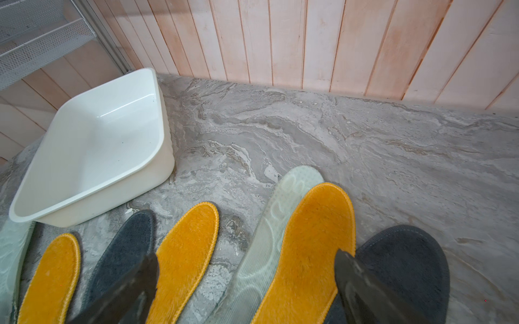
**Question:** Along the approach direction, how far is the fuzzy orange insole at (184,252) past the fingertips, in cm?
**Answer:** 10.7 centimetres

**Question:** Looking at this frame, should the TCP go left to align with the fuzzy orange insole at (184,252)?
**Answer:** Yes

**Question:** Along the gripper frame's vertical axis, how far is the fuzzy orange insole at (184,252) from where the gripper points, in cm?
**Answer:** 13.0 centimetres down

